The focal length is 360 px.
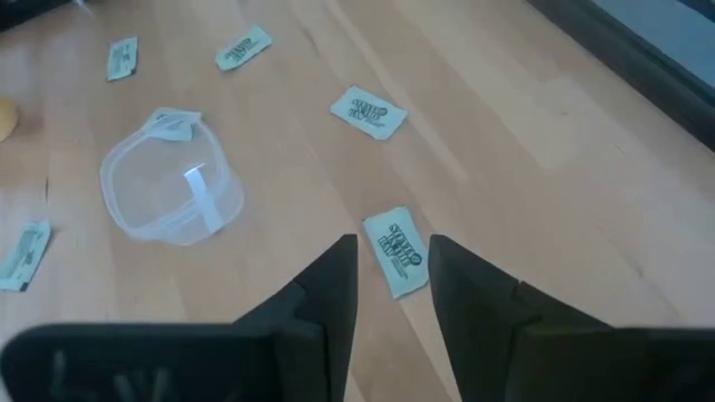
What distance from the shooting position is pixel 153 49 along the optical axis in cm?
40.7

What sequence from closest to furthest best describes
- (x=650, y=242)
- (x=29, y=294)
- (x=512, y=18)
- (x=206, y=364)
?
1. (x=206, y=364)
2. (x=650, y=242)
3. (x=29, y=294)
4. (x=512, y=18)

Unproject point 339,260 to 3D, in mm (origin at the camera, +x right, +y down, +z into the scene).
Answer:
(-4, 14, 85)

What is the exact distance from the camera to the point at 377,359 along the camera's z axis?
0.737 feet

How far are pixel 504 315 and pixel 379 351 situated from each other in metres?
0.181

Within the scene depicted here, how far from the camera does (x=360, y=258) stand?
0.258m

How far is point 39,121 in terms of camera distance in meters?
0.386

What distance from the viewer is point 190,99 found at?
36.0cm

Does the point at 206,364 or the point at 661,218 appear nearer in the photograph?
the point at 206,364

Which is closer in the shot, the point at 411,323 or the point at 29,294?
the point at 411,323

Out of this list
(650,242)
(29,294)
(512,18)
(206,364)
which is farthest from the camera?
(512,18)

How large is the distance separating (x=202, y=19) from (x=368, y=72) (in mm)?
224

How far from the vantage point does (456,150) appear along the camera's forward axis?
11.17 inches

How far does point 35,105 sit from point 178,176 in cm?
23.7

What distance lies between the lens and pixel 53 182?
34.3cm

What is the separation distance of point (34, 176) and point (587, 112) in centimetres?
50.0

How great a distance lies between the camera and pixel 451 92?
0.309m

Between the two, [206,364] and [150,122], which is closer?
[206,364]

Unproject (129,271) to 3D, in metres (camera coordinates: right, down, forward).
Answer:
(-0.181, 0.056, 0.285)

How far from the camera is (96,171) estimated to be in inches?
13.36

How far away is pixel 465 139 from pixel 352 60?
0.449ft

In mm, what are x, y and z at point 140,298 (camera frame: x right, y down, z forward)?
(-164, 74, 273)

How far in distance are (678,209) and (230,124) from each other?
1.156ft
